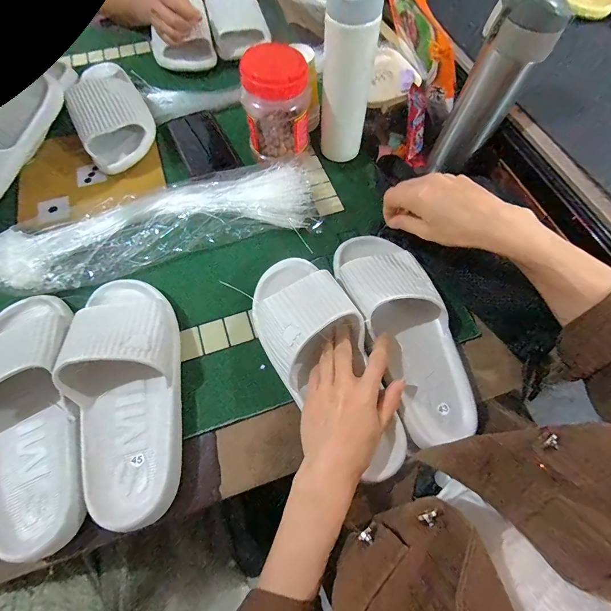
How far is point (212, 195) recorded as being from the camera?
46.1cm

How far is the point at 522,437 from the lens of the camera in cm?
28.8

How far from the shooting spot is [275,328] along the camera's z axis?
1.142 feet

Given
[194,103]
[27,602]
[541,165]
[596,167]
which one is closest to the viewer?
[27,602]

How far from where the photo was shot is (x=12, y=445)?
325mm

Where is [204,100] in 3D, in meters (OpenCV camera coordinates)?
(-0.181, -0.369, 0.575)

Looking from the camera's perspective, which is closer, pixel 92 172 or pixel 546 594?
pixel 546 594

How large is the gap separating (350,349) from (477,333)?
172 millimetres

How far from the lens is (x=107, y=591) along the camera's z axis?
35.4 cm

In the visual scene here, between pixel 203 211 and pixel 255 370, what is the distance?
24.1cm

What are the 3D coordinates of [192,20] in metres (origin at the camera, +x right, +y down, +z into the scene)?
(-0.200, -0.506, 0.568)

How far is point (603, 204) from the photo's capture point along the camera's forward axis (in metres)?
0.347

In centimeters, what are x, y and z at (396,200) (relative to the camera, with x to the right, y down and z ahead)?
(9.9, -11.4, 34.8)

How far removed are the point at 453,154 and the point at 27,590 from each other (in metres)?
0.716

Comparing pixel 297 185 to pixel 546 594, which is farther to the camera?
pixel 297 185

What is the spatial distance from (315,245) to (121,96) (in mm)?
394

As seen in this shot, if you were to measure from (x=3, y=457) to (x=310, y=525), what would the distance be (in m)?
0.311

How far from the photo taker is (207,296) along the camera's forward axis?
0.416 meters

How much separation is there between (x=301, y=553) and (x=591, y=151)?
3.722 feet

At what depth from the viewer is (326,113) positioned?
1.528 ft

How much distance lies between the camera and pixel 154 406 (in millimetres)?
340

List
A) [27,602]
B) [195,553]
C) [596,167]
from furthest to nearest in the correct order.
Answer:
1. [596,167]
2. [195,553]
3. [27,602]

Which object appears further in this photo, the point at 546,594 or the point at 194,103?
the point at 194,103
